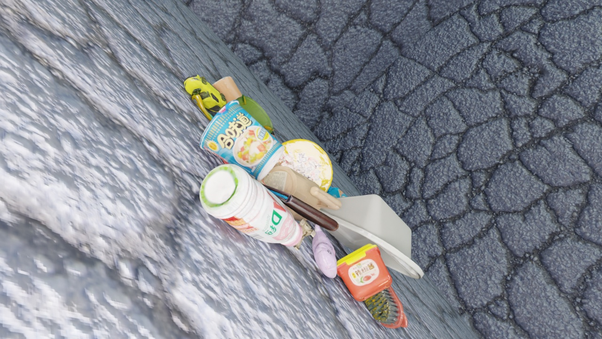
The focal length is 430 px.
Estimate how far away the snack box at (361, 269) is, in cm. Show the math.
Edges: (353, 251), (376, 293)
Actual size ~ 9.0 cm
Apparent size = sqrt((376 - 353)**2 + (293 - 251)**2) = 48 px
Distance from the camera = focal length * actual size / apparent size = 430 * 9.0 / 48 = 80.6 cm
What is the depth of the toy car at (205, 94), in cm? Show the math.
Edges: (187, 77), (220, 108)
Actual size ~ 9.6 cm
Apparent size = sqrt((220 - 187)**2 + (108 - 77)**2) = 45 px
Distance from the camera = focal length * actual size / apparent size = 430 * 9.6 / 45 = 91.7 cm
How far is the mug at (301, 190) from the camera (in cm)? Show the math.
Edges: (269, 172), (341, 206)
Actual size ~ 14.7 cm
Apparent size = sqrt((341 - 269)**2 + (206 - 172)**2) = 80 px
Distance from the camera = focal length * actual size / apparent size = 430 * 14.7 / 80 = 79.0 cm
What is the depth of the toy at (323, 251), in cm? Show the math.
Edges: (316, 225), (330, 278)
Actual size ~ 9.9 cm
Apparent size = sqrt((330 - 316)**2 + (278 - 225)**2) = 55 px
Distance from the camera = focal length * actual size / apparent size = 430 * 9.9 / 55 = 77.4 cm
